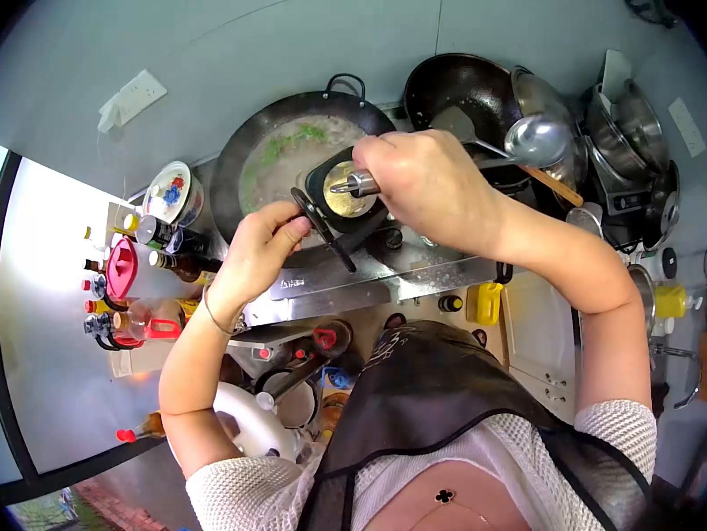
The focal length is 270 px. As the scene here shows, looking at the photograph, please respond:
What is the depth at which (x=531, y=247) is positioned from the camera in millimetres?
167

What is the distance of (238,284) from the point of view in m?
0.222

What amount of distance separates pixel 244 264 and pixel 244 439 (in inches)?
22.57

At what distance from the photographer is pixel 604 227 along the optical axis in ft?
1.709

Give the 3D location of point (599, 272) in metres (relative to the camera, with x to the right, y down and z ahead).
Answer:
(0.208, 0.004, 0.159)

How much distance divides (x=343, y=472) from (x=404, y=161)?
0.821 feet

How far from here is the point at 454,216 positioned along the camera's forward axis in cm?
15.9

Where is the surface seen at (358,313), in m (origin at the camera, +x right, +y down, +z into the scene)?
(0.026, 0.235, 1.331)

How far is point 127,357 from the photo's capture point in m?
0.607

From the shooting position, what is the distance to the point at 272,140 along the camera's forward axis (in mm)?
548

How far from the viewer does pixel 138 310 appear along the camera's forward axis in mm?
419

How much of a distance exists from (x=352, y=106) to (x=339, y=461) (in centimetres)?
60.1

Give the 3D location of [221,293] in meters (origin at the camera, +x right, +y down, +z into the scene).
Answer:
(-0.118, 0.024, 0.222)

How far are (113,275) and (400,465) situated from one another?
60.0 cm

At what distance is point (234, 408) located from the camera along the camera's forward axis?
1.912ft

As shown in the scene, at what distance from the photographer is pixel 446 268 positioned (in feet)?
1.909
